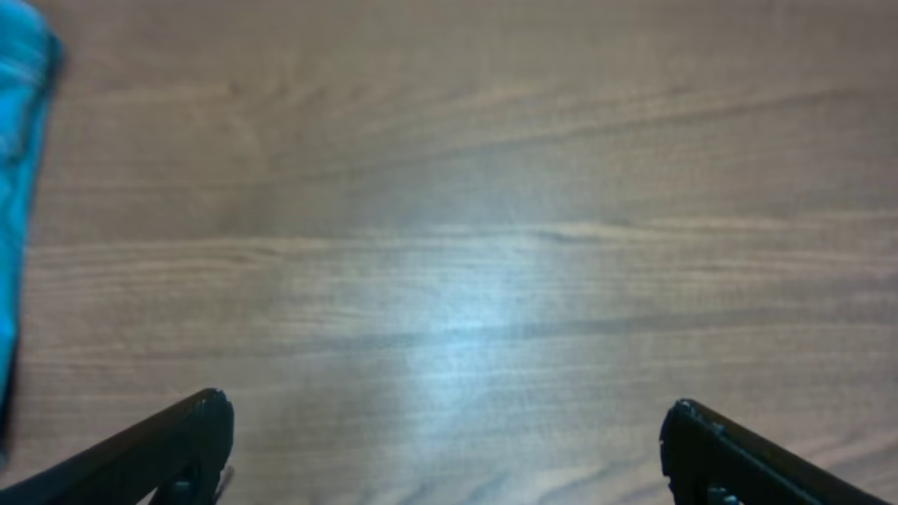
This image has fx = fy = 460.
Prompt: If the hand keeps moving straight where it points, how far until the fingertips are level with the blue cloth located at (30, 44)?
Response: 24.2 centimeters

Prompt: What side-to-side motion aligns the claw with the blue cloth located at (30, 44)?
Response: left 26.5 centimeters

